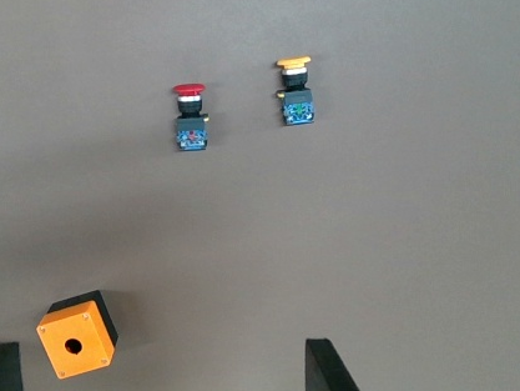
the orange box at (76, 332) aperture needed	0.087 metres
